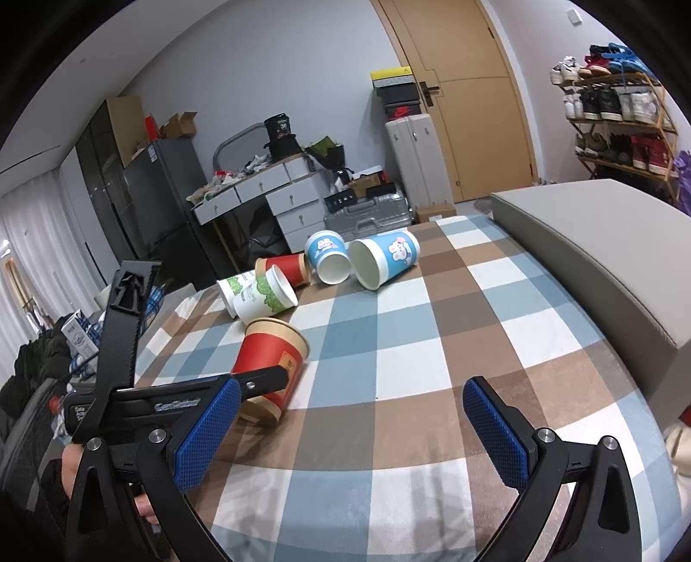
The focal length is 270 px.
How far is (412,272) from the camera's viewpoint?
367 mm

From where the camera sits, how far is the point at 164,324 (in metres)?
0.472

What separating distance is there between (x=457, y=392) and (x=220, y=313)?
0.444 meters

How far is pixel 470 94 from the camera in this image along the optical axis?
1420 millimetres

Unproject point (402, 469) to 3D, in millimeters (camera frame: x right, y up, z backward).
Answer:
(33, -113, -150)

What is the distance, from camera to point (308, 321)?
34.6 cm

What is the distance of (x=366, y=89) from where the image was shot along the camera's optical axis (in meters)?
1.505

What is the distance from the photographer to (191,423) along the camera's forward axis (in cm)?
6.8

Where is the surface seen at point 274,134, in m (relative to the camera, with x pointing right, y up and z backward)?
(-0.501, 1.049, -1.400)

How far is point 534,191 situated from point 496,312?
289 millimetres

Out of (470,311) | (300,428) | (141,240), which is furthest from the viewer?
(141,240)

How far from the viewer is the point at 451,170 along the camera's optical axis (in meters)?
1.782

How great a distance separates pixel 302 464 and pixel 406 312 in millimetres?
192

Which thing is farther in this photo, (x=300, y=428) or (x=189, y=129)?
(x=189, y=129)

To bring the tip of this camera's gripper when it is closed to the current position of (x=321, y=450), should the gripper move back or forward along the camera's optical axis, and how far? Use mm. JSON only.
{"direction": "forward", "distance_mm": 51}

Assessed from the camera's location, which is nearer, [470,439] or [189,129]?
[470,439]

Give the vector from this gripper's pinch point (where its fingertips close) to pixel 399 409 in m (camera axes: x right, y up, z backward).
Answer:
(0.035, -0.048, -0.064)

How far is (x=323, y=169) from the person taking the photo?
6.001ft

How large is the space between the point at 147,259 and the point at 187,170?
3.049ft

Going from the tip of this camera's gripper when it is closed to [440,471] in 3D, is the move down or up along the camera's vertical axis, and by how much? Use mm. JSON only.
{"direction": "down", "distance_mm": 74}

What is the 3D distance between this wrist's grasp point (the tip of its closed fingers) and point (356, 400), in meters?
0.098

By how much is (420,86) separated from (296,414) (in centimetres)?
214.4

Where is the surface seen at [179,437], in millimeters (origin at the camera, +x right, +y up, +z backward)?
(-53, -42, -60)

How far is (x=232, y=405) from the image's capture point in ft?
0.308

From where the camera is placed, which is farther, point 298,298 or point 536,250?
point 298,298

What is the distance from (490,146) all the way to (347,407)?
7.168ft

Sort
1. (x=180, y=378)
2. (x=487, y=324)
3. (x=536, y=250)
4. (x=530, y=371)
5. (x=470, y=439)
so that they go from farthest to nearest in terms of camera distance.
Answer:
1. (x=180, y=378)
2. (x=536, y=250)
3. (x=487, y=324)
4. (x=530, y=371)
5. (x=470, y=439)
